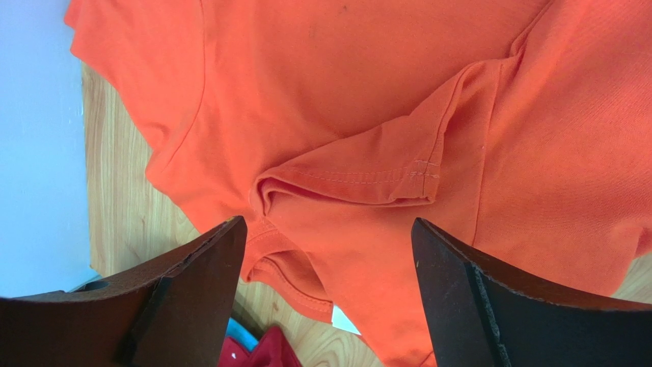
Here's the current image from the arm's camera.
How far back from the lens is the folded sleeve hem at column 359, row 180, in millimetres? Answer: About 195 millimetres from the camera.
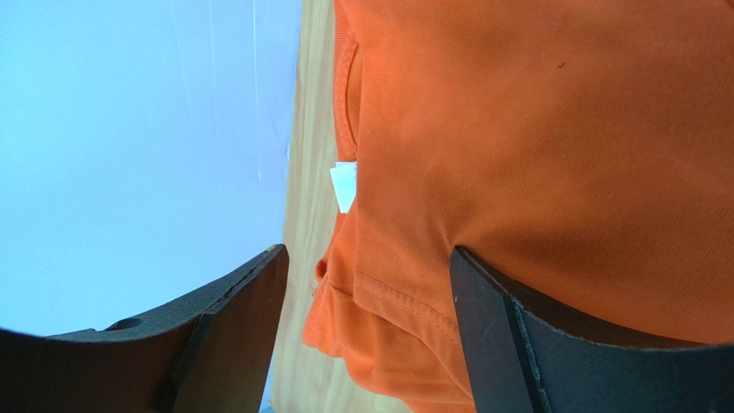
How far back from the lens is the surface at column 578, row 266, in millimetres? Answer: About 110 millimetres from the camera.
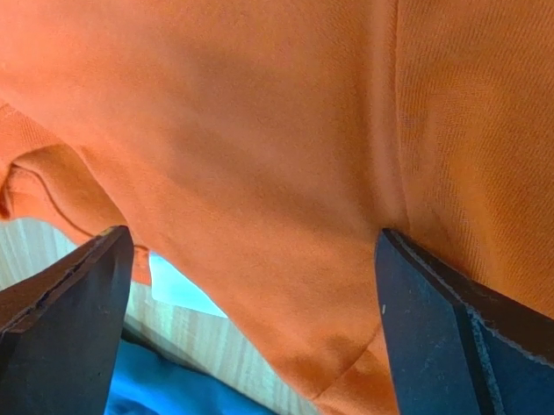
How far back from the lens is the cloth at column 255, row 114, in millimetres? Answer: About 140 millimetres from the camera.
